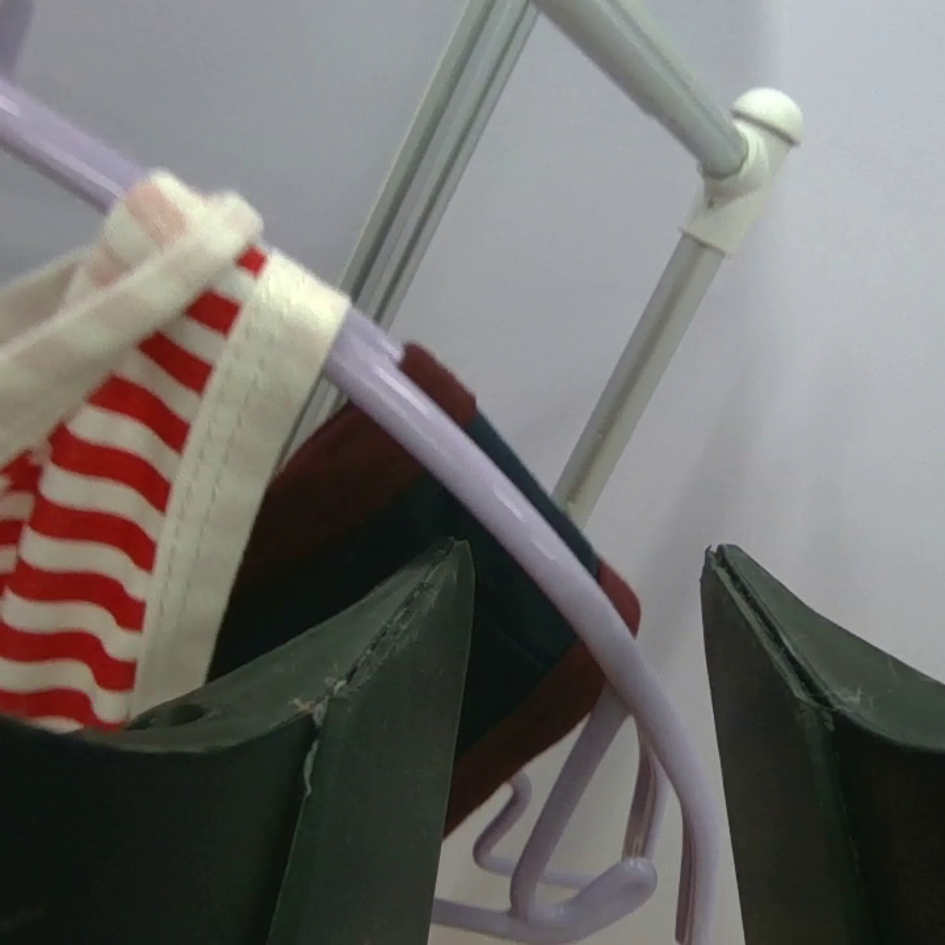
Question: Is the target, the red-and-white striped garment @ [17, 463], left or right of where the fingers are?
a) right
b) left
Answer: b

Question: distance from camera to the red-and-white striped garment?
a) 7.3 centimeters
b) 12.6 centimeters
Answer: b

